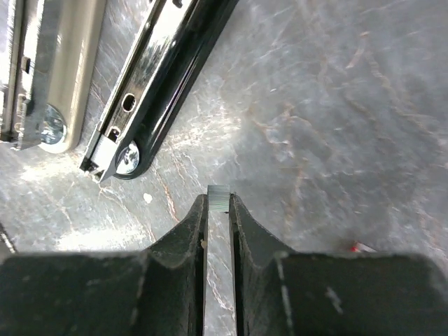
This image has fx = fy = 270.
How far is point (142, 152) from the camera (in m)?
0.17
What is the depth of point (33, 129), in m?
0.16
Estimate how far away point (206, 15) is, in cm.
12.7
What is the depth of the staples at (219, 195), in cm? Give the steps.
Actual size ≈ 1.4 cm
Endpoints: (219, 185), (219, 211)
Apparent size = 211 − 185 = 26 px
Distance from the camera = focal length × actual size ÷ apparent size = 270 × 1.4 ÷ 26 = 14.5 cm
